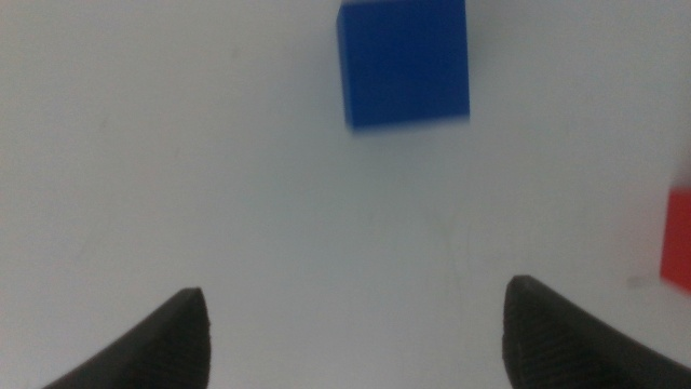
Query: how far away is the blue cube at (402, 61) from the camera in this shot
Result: 0.197 m
